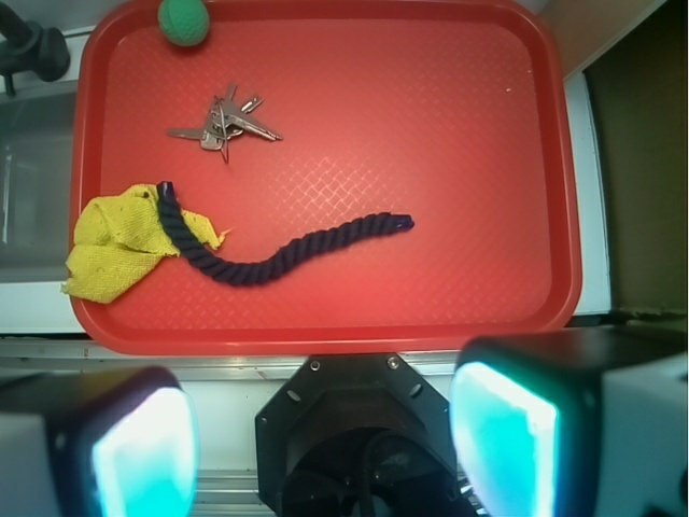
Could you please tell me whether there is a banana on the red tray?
No, there is no banana on the red tray.
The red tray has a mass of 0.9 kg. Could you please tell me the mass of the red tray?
The red tray has a mass of 0.9 kg.
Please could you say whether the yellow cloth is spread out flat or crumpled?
The yellow cloth is crumpled.
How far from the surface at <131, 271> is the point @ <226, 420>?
Around 5.5 in
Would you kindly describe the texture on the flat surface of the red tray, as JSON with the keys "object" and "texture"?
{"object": "red tray", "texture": "raised crisscross diamond pattern"}
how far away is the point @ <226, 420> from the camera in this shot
Around 11.1 in
